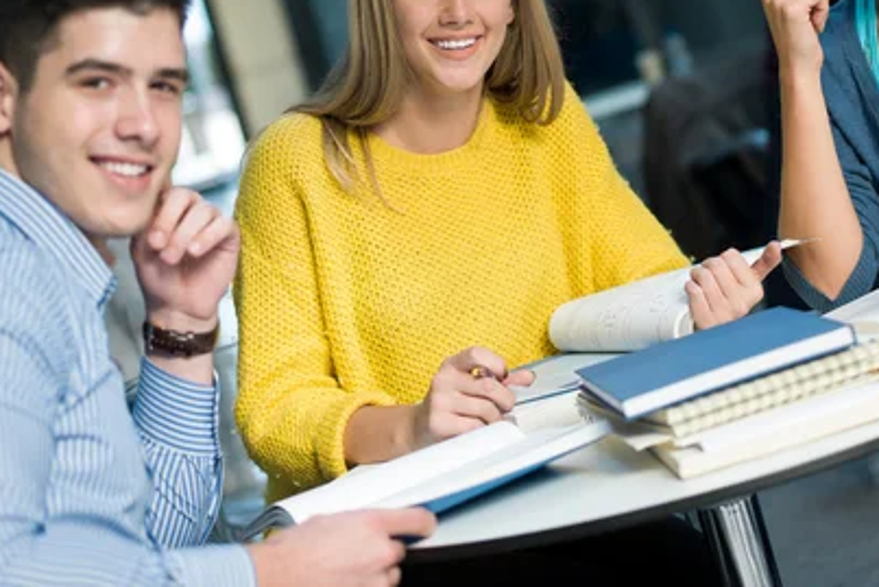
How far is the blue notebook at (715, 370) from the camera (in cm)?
150.7
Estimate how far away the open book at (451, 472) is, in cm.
162.8
